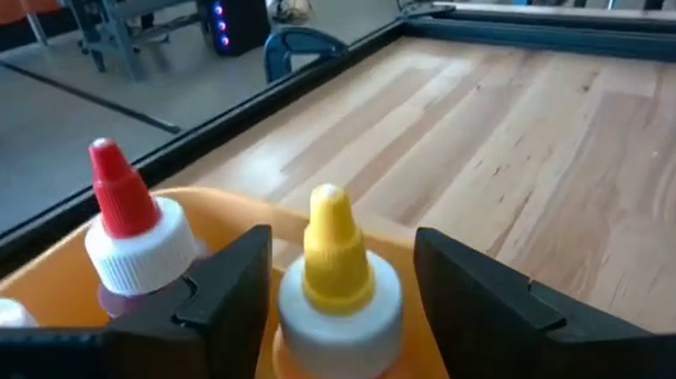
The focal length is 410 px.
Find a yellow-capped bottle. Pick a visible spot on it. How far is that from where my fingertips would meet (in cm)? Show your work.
Where the fingertips would meet: pixel (351, 248), depth ≈ 11.0 cm
Yellow-capped bottle: pixel (331, 286), depth ≈ 8.1 cm
Ahead = object depth − fingertip depth = 8.1 − 11.0 = -2.9 cm
Right of the fingertips ≈ -0.7 cm
Down from the fingertips ≈ 0.3 cm
Straight-line distance = √(ahead² + right² + down²) = √((-2.9)² + (-0.7)² + 0.3²) = 3.0 cm
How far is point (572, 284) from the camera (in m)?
0.20
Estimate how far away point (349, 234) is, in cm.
7.9
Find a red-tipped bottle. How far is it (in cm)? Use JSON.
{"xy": [127, 230], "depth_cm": 10.8}
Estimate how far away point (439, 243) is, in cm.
9.4
